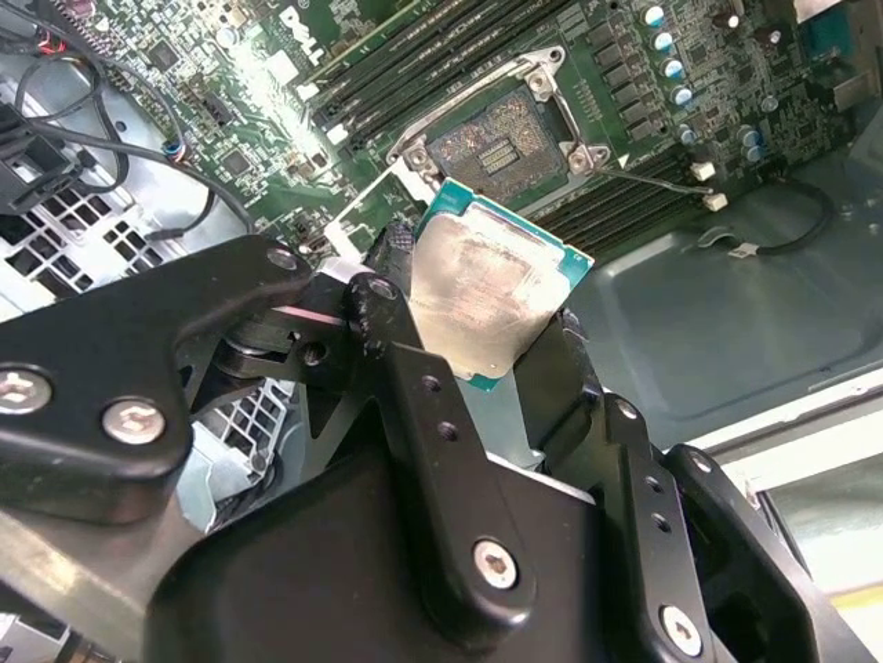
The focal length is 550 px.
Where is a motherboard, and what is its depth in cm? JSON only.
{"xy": [311, 102], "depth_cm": 27.6}
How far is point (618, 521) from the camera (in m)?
0.084
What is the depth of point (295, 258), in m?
0.106
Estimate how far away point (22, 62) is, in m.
0.261
